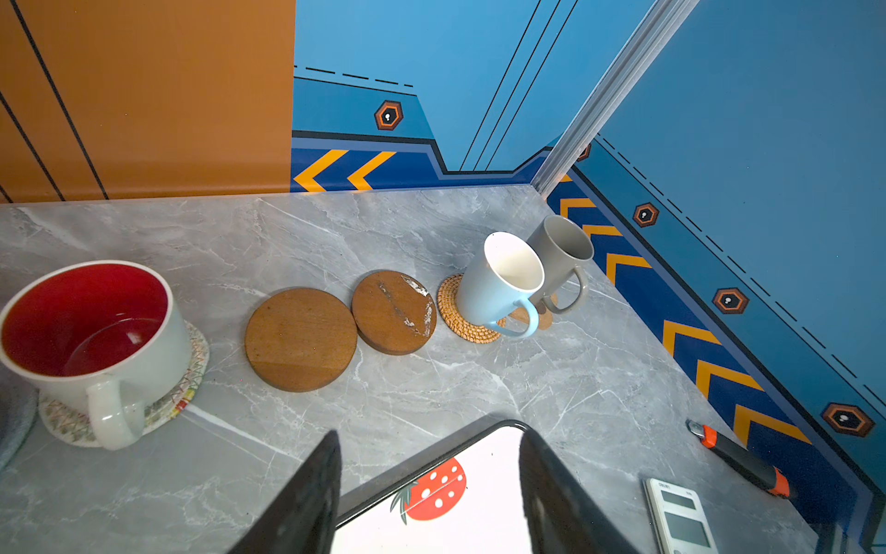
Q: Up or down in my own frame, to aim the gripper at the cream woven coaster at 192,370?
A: Down.
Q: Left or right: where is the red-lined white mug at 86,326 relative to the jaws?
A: Left.
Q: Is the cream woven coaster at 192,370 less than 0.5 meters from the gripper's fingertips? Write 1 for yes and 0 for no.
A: 1
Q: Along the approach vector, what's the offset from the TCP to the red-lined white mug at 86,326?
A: 14.6 centimeters.
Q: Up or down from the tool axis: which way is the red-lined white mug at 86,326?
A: Down.
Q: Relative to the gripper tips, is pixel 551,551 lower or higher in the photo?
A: Lower.
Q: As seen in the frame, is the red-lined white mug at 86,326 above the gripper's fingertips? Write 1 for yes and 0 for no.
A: 1.
